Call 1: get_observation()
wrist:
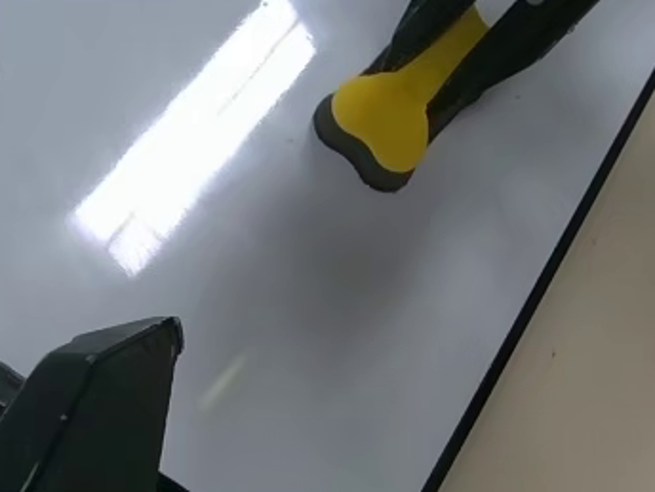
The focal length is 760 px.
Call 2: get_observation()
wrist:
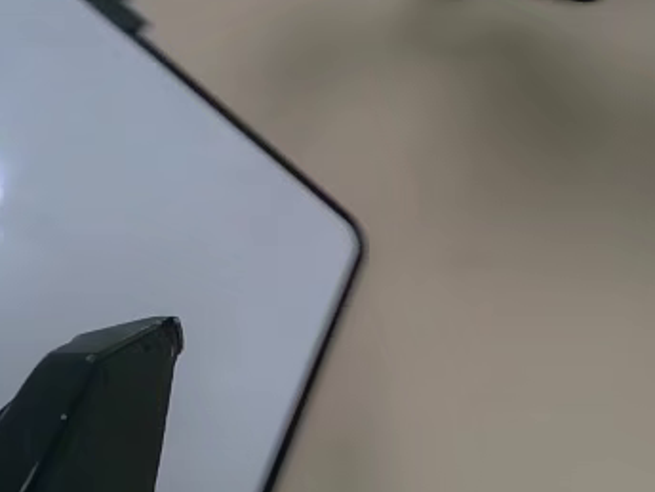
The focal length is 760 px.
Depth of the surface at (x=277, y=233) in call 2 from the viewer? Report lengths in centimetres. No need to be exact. 25
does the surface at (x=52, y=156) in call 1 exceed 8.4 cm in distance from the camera yes
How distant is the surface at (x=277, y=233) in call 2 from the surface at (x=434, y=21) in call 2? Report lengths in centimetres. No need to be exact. 20
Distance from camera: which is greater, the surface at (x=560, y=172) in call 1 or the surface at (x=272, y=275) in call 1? surface at (x=560, y=172) in call 1
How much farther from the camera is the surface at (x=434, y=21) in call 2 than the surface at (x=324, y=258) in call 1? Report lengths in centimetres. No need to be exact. 18
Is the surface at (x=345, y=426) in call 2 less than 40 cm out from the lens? yes
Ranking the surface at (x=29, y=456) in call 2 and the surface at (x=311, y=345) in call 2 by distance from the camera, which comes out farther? surface at (x=311, y=345) in call 2
